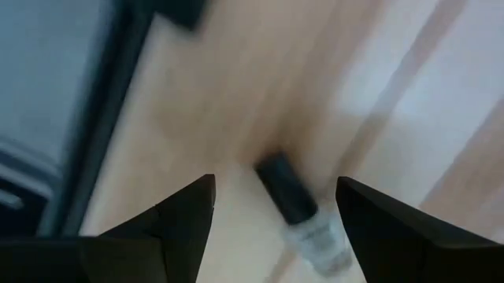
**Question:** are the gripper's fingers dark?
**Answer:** yes, they're black

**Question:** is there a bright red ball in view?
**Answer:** no, there's no red ball anywhere in view.

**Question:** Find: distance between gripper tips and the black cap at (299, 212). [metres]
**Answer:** 0.029 m

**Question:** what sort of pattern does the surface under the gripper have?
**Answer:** it has light and darker brown streaks running diagonally, like wood.

